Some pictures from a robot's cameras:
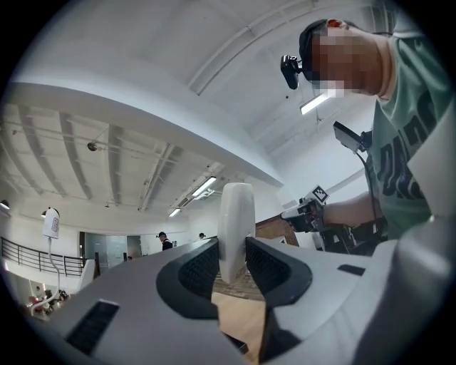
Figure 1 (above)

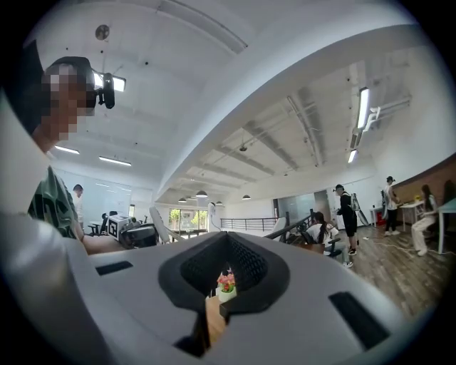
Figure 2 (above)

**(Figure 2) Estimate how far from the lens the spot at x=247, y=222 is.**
712 centimetres.

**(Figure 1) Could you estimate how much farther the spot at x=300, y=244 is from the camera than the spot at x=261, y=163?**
36 centimetres.

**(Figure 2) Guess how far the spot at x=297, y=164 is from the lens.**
518 centimetres.

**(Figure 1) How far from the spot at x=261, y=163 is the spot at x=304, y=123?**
185 centimetres.

